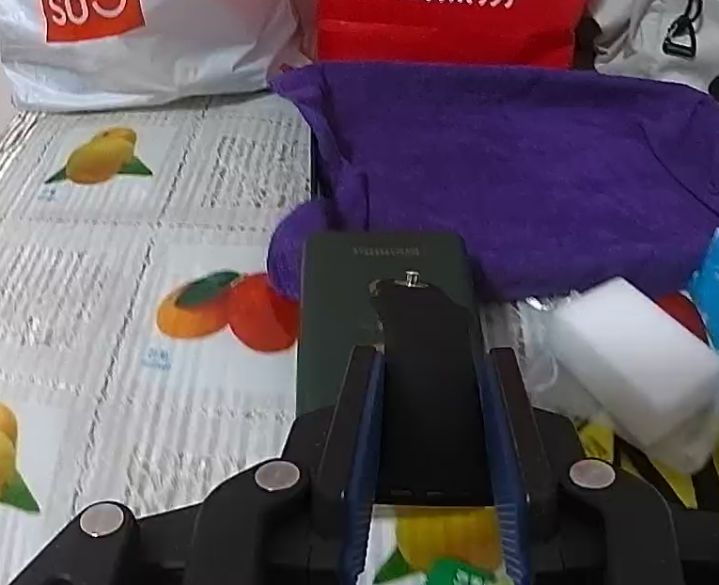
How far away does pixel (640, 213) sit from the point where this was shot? 37.5 cm
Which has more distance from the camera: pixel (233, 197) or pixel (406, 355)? pixel (233, 197)
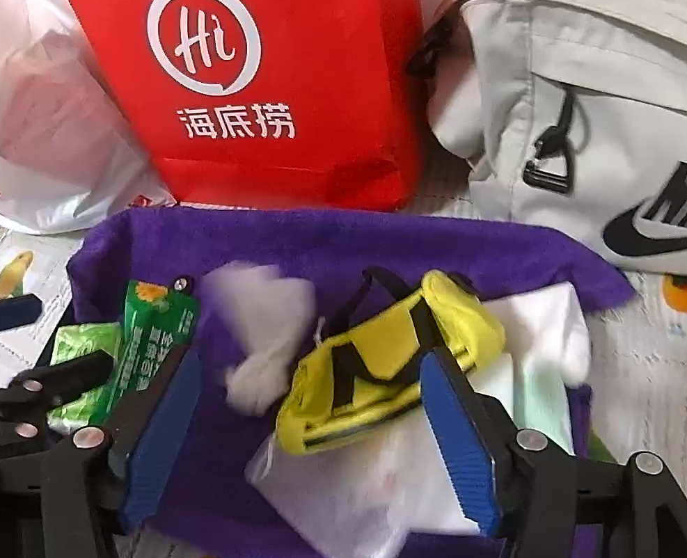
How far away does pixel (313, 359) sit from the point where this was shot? 21.5 cm
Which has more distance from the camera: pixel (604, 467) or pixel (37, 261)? pixel (37, 261)
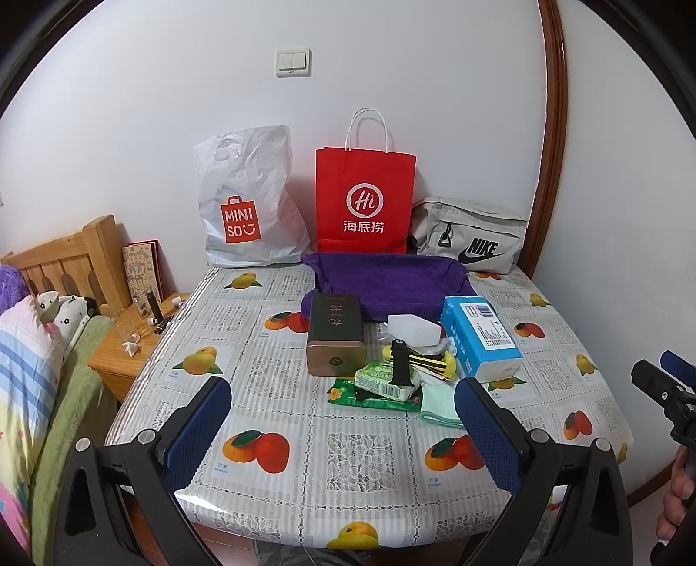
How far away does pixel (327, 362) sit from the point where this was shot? 36.2 cm
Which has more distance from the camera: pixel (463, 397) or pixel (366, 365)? pixel (366, 365)
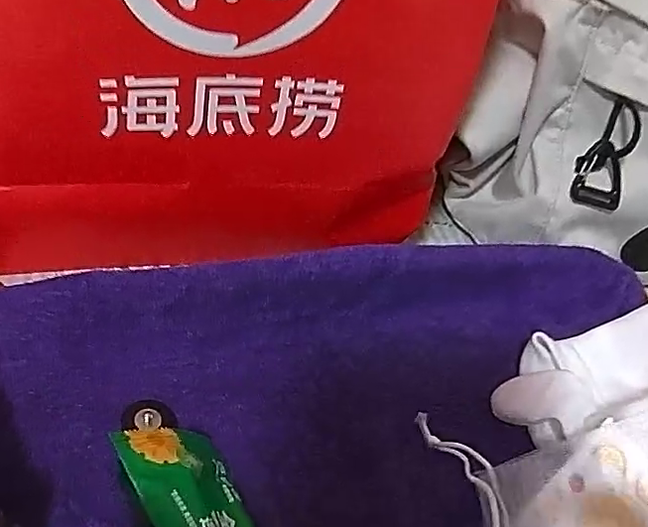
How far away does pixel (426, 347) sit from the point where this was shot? 28.5 cm
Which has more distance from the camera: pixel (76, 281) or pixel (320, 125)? pixel (320, 125)
